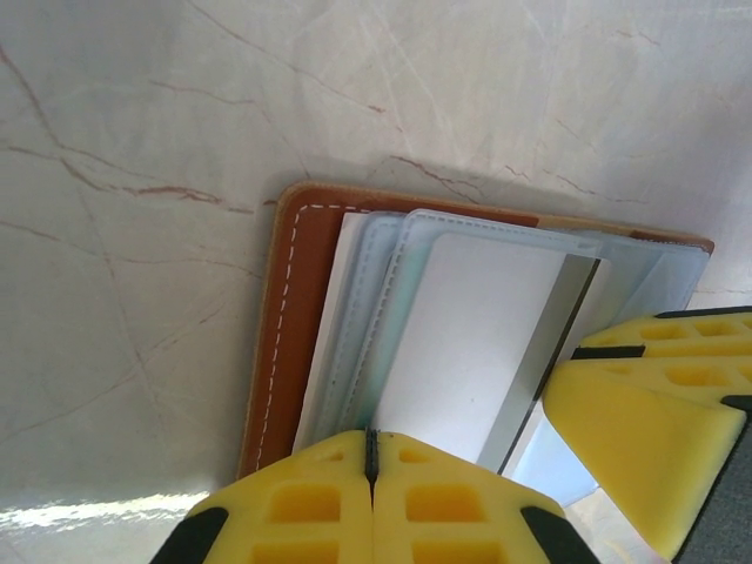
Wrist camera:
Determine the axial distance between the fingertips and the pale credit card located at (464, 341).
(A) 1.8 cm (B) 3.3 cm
A
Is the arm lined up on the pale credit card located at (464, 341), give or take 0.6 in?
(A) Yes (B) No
B
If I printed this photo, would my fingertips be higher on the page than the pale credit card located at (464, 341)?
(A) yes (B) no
B
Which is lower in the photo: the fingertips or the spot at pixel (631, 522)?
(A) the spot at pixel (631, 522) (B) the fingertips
A
